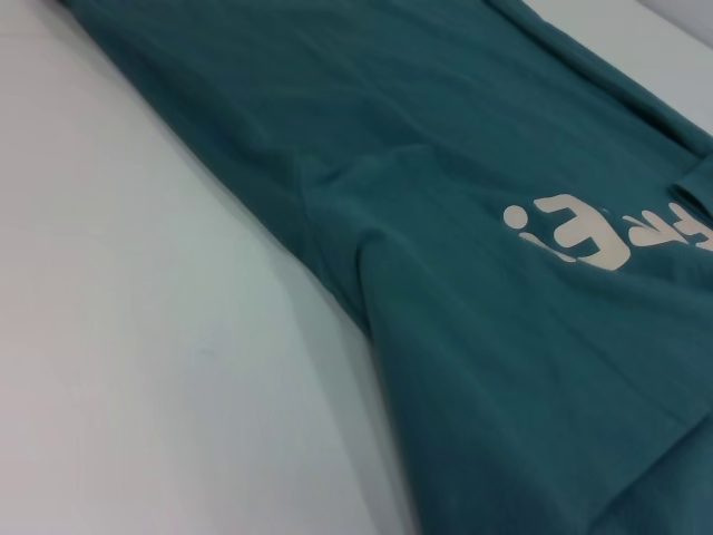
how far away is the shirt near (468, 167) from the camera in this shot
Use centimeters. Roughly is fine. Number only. 40
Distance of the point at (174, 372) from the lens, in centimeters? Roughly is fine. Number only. 23
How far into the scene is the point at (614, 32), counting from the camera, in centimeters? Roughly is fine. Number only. 76
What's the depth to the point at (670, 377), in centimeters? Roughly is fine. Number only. 31
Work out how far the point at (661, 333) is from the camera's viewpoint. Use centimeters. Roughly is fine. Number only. 33
